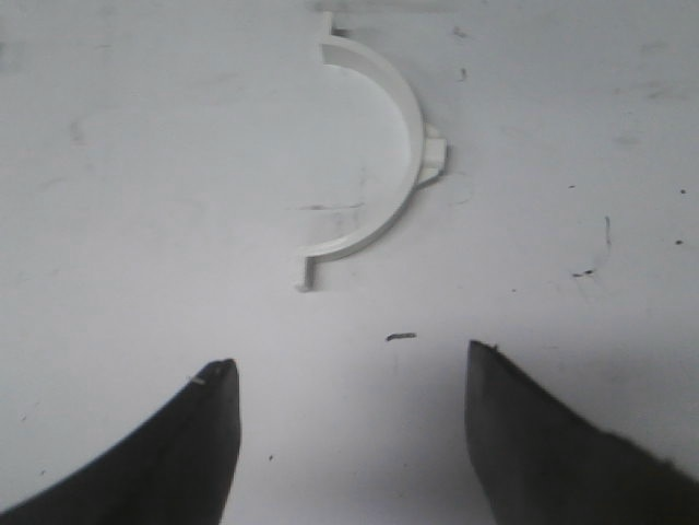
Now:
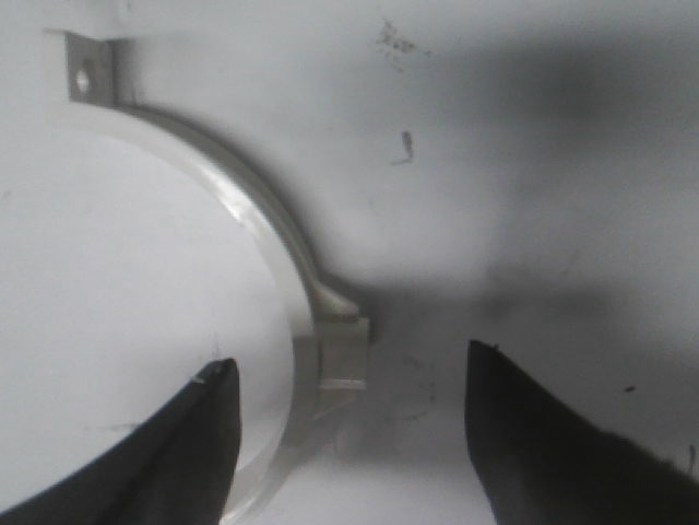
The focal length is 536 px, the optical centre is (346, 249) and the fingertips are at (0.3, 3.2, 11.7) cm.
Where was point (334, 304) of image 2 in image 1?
[432, 132]
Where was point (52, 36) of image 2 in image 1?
[323, 11]
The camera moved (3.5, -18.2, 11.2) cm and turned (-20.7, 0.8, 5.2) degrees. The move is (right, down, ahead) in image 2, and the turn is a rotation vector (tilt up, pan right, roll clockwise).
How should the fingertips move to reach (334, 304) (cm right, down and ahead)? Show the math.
In image 1: (432, 132)
Lens distortion: small
With the camera's turn undone = (432, 132) rotated by (20.7, -0.8, -5.2) degrees = (415, -107)
Parallax in y = -107 - 304 = -411 px
Pixels from centre = -107 - 249 = -356 px
Depth = (focal length × move down - pixels from centre × move ahead) / parallax = (536 × (-18.2) - (-356) × 11.2) / (-411) = (-9755.2 - (-3987.2)) / (-411) = -5768 / (-411) = 14.0 cm
Right of the camera = (x - centre x) × depth / focal length = (334 - 346) × 14.0 / 536 = -0.3 cm
Down from the camera = (y - centre y) × depth / focal length = (304 - 249) × 14.0 / 536 = 1.4 cm
Offset = (right, down, depth) - fingertips = (-0.3, 1.4, 14.0) - (0.3, 3.2, 11.7) = (-0.6, -1.8, 2.3) cm
Between the fingers? no
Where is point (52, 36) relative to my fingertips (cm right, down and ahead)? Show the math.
In image 1: (323, 11)
Lens distortion: small
With the camera's turn undone = (323, 11) rotated by (20.7, -0.8, -5.2) degrees = (270, -276)
Parallax in y = -276 - 36 = -312 px
Pixels from centre = -276 - 249 = -525 px
Depth = (focal length × move down - pixels from centre × move ahead) / parallax = (536 × (-18.2) - (-525) × 11.2) / (-312) = (-9755.2 - (-5880)) / (-312) = -3875.2 / (-312) = 12.4 cm
Right of the camera = (x - centre x) × depth / focal length = (52 - 346) × 12.4 / 536 = -6.8 cm
Down from the camera = (y - centre y) × depth / focal length = (36 - 249) × 12.4 / 536 = -4.9 cm
Offset = (right, down, depth) - fingertips = (-6.8, -4.9, 12.4) - (0.3, 3.2, 11.7) = (-7.1, -8.1, 0.7) cm
Between the fingers? no
